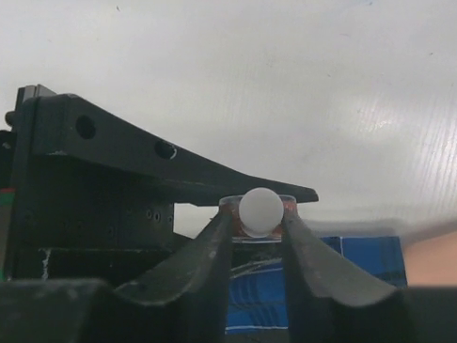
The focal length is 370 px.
The smooth white cylindrical cap at (261, 207) appears at a camera distance of 12.4 centimetres.
The real-world width of the smooth white cylindrical cap at (261, 207) is close to 1.5 centimetres.
